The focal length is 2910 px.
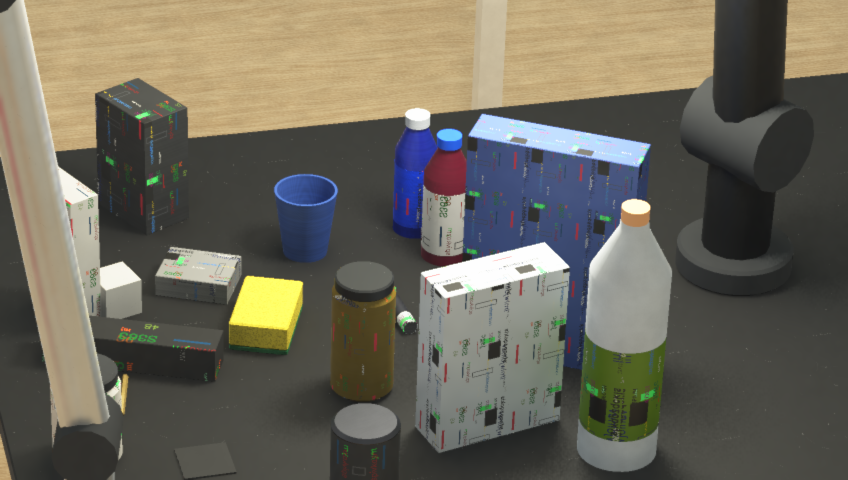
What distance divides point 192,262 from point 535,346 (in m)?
0.50

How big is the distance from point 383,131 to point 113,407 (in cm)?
94.4

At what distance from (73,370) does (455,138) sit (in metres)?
0.74

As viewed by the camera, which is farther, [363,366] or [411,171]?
[411,171]

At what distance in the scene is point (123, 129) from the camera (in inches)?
139.55

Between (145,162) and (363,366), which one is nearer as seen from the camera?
(363,366)

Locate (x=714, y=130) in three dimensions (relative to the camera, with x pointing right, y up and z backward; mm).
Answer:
(343, 129, -3436)

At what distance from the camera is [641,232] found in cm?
306.8

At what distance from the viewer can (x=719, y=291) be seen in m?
3.51

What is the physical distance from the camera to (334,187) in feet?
11.58

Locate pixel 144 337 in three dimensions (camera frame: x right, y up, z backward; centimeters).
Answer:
(-31.8, -11.1, -331.4)

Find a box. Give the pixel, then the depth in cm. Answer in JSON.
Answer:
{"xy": [142, 155], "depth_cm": 353.1}

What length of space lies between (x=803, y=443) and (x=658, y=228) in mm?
479

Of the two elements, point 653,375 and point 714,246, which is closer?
point 653,375

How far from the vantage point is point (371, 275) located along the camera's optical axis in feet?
10.63

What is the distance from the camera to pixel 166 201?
11.763 feet

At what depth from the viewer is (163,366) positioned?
130.53 inches

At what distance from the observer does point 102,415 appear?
294.4 centimetres

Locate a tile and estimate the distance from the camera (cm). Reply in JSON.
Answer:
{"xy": [205, 461], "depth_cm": 317.9}
